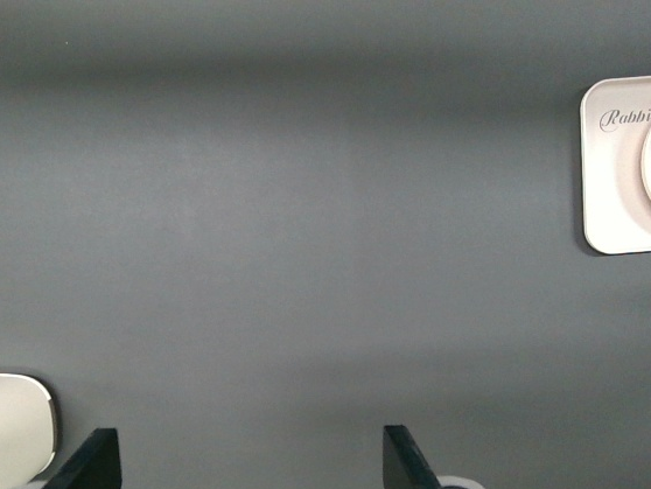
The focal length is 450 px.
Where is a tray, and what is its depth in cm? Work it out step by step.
Pixel: (614, 187)
Opposite edges: (615, 78), (615, 255)
Apparent size = 255 - 78 = 177 px
Real size: about 22.5 cm
Distance from the camera = focal length * real size / apparent size = 450 * 22.5 / 177 = 57.2 cm
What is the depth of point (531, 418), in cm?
60.2
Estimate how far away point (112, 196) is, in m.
0.57
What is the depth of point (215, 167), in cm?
57.4
